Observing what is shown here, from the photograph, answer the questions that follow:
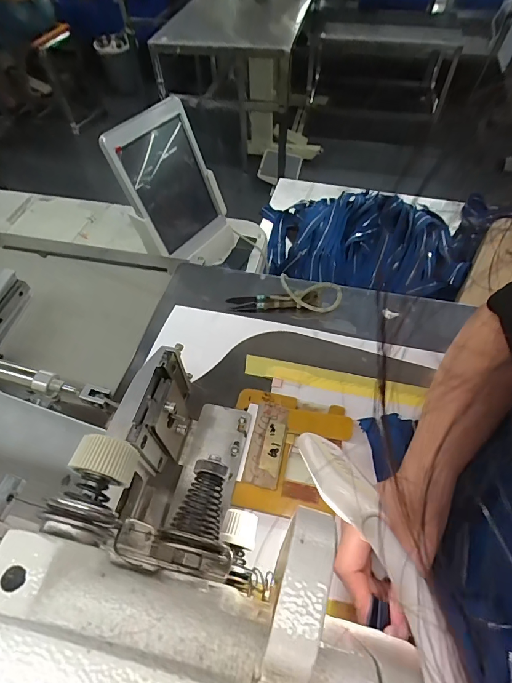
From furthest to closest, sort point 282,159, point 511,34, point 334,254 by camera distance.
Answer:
point 282,159
point 511,34
point 334,254

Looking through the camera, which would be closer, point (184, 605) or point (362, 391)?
point (184, 605)

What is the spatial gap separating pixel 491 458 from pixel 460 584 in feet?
0.379

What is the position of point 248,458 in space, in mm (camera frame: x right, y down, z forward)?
(-7, 111, 353)

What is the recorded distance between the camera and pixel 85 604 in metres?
0.089

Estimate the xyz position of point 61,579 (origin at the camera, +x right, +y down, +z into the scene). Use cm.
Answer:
(-4.9, 6.0, 9.3)

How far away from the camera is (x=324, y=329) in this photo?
441 millimetres

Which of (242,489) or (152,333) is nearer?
(242,489)

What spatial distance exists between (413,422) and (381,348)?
0.297ft

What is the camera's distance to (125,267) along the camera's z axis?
53.0cm

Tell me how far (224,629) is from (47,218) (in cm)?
87.8

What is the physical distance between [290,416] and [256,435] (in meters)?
0.038

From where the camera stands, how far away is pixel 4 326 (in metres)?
0.414

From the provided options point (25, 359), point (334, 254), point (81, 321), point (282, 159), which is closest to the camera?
point (25, 359)

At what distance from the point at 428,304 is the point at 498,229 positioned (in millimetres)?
527

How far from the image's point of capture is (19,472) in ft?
0.854

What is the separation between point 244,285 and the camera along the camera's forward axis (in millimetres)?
489

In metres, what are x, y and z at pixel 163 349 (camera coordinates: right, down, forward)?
(-0.075, 0.006, 0.303)

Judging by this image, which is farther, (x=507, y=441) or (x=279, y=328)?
(x=279, y=328)

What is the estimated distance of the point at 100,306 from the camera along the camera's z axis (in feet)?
1.564

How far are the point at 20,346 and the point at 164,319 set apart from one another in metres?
0.163

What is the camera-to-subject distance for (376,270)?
2.515 feet

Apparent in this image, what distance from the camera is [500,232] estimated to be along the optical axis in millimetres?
819
